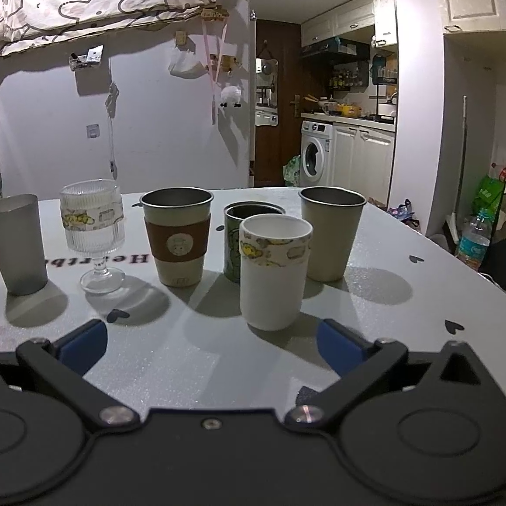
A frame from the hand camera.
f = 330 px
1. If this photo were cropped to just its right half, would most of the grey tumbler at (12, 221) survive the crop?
no
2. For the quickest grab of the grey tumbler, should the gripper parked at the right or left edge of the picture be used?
left
